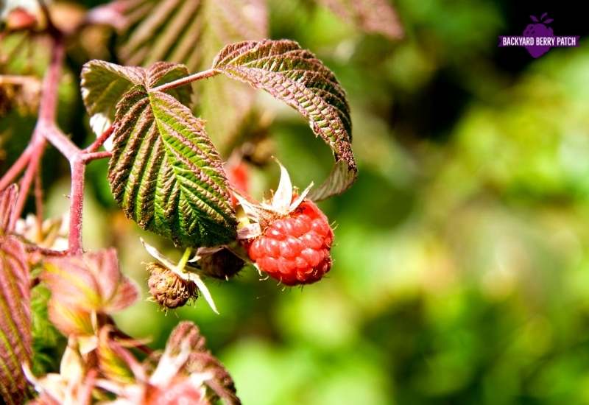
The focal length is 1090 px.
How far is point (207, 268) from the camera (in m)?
0.23
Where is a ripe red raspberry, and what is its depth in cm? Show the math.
Pixel: (287, 236)
Edges: (237, 193), (314, 281)
Apparent size = √((314 - 237)² + (281 - 193)²) = 117 px
Actual size ≈ 2.4 cm
Depth = focal length × actual size / apparent size = 1090 × 2.4 / 117 = 22.4 cm
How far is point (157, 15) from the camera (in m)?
0.30
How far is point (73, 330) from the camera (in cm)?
21.4
